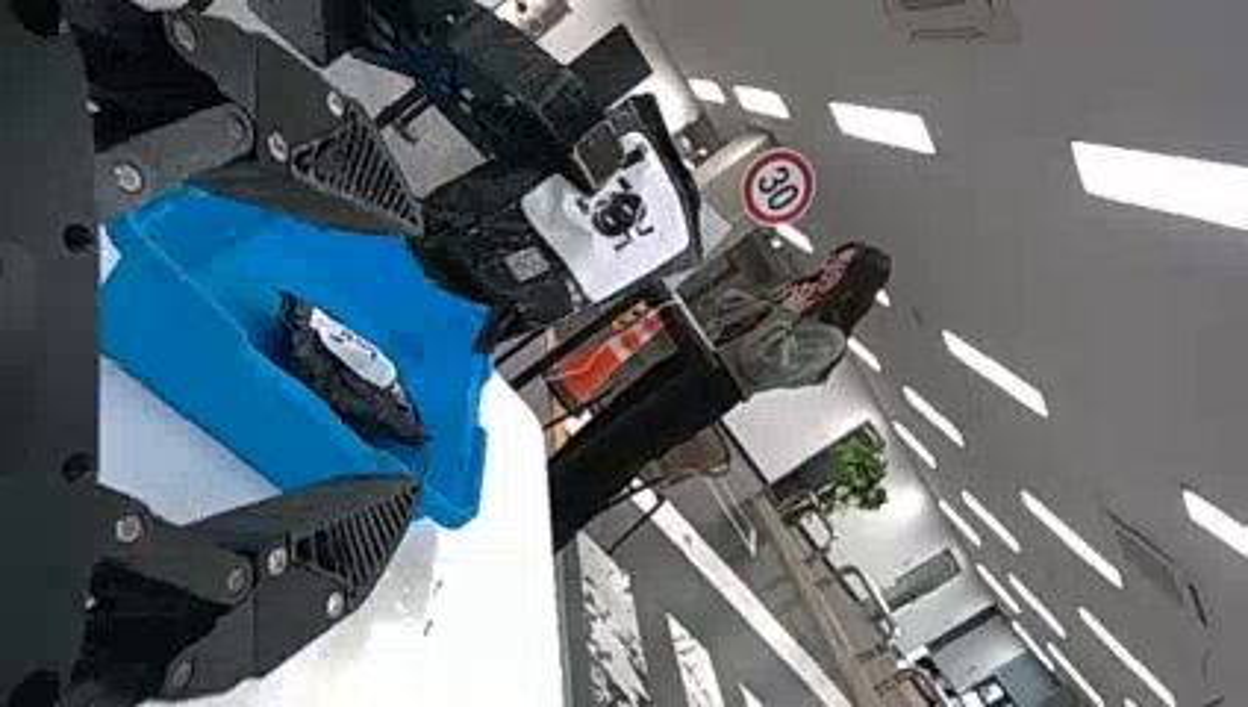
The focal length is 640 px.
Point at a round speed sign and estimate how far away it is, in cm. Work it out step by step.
Position in the image: (778, 190)
Endpoints: (778, 148), (778, 225)
Size in pixels = 225 - 148 = 77 px
Actual size ≈ 42.3 cm
Distance from the camera = focal length · actual size / size in pixels = 640 · 42.3 / 77 = 351.6 cm
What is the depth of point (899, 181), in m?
4.225
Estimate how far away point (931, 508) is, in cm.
667.2
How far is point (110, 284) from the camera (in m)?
0.292
